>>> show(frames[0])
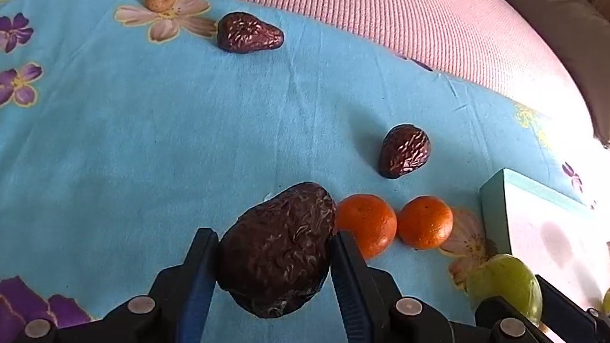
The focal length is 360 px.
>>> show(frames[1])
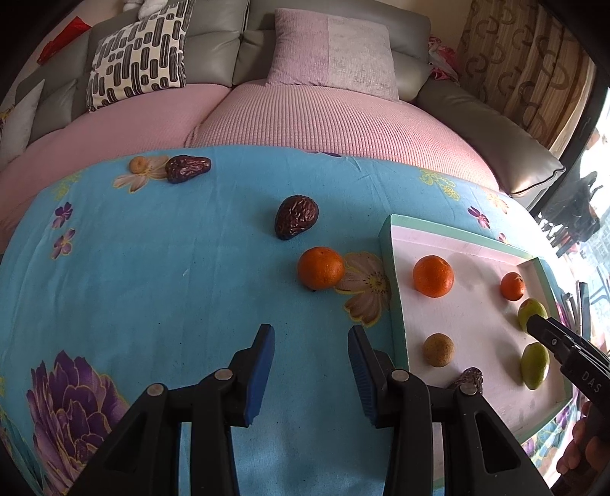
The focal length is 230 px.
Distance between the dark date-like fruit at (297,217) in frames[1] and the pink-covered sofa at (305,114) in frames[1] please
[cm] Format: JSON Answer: {"value_cm": 30.0}
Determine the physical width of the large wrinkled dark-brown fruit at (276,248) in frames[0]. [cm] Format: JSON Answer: {"value_cm": 3.5}
